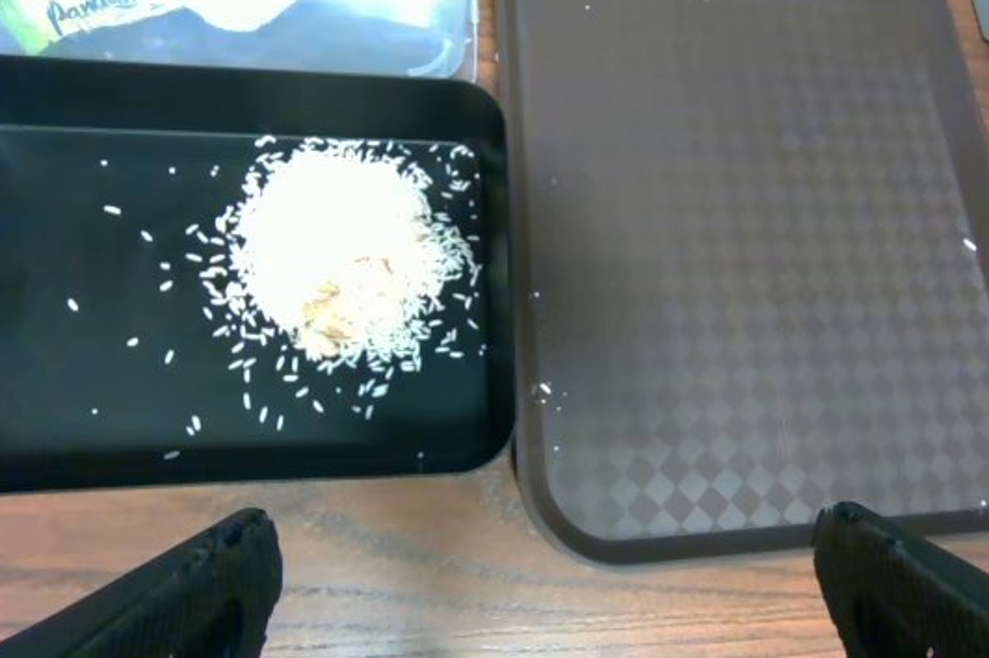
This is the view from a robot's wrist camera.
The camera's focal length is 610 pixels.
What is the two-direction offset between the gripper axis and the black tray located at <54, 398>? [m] Left: 0.214m; down: 0.072m.
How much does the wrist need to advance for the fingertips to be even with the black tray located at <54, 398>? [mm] 150mm.
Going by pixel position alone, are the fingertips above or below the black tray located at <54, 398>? Below.
